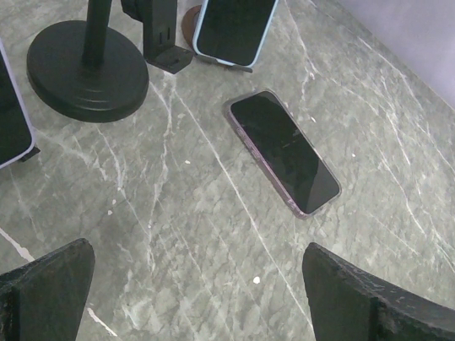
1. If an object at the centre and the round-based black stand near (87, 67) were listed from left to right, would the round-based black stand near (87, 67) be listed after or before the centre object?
before
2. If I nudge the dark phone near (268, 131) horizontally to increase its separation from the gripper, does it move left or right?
right
